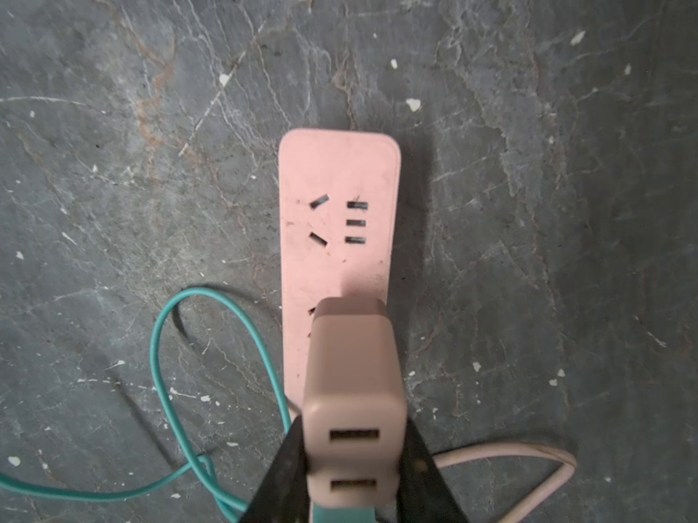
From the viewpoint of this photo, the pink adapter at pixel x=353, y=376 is 7.3 centimeters away.
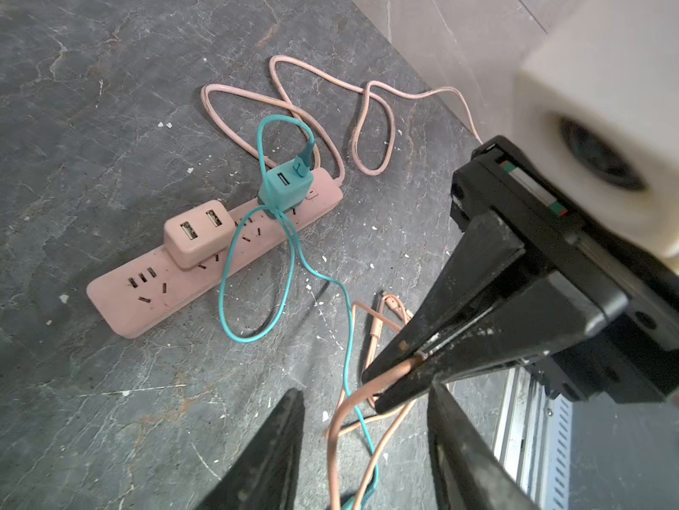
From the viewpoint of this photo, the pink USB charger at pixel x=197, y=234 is 20.8 centimeters away.
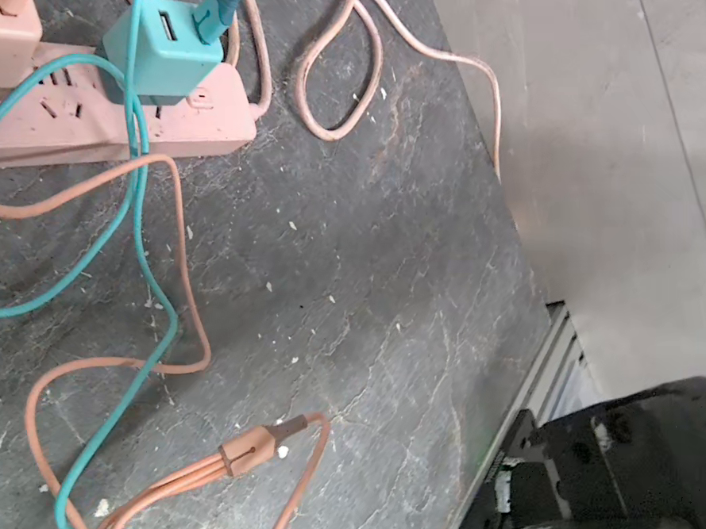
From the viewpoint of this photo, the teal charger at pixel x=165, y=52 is 23.3 centimeters away.
